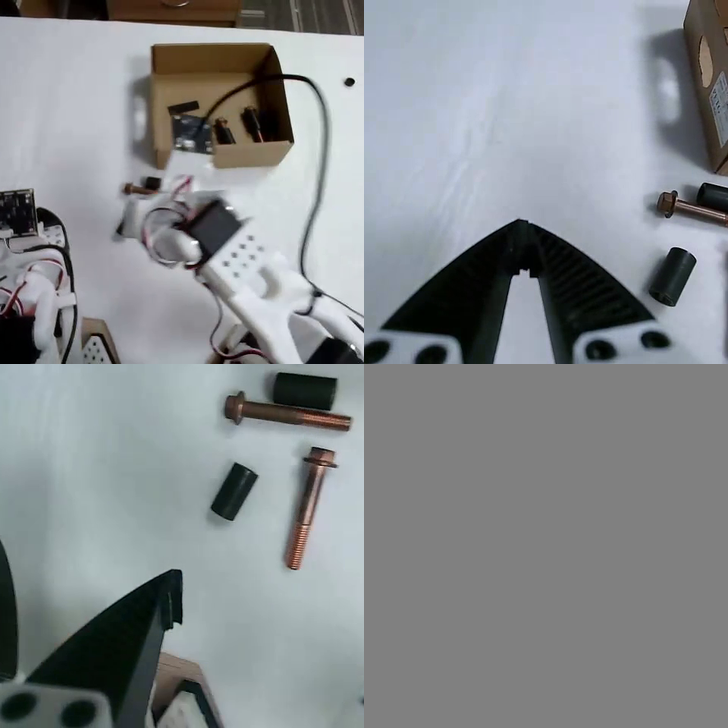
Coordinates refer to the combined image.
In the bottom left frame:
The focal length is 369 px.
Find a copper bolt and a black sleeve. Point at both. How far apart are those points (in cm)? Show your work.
Copper bolt: at (289, 413), depth ≈ 21.7 cm
Black sleeve: at (305, 389), depth ≈ 20.7 cm
Difference across the image ≈ 1.2 cm
Depth difference = 21.7 − 20.7 = 1.0 cm
Distance = √(difference across the image² + depth difference²) = √(1.2² + 1.0²) = 1.6 cm
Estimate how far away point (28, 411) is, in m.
0.30
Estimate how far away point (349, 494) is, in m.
0.22
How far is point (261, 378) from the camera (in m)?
0.23
